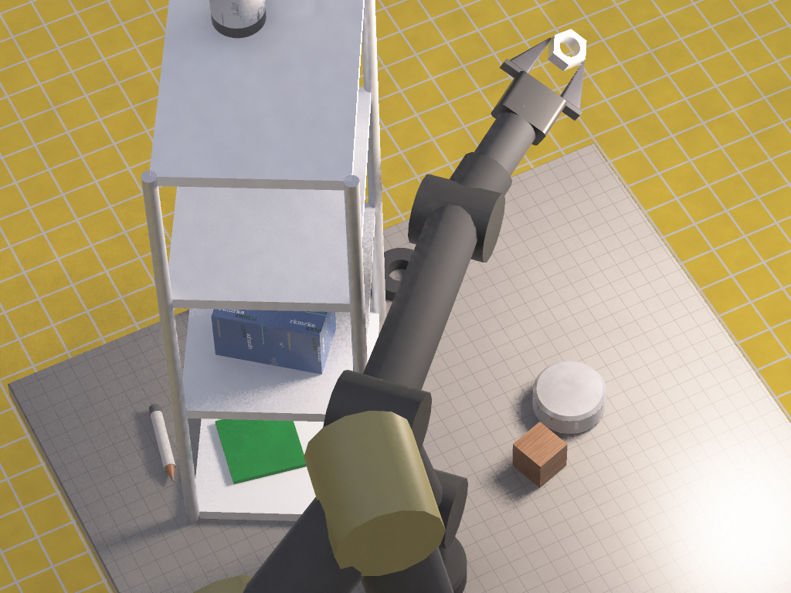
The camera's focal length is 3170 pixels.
Q: Please report the distance between the lens and the nut near 561,59. (Unit: meters) Just the number.
A: 3.57
Q: How far back from the lens is the cube near 539,455? (Unit: meters) Just the number.
A: 3.62
Q: What's the distance from my viewpoint to the tile near 259,448? (Unit: meters) Just the number.
A: 3.66
Q: camera to the can near 568,397 distance pls
(Unit: meters) Just the number.
A: 3.67
Q: What depth would a depth sensor at the camera report for pixel 238,157? (Unit: meters) Just the number.
A: 3.13
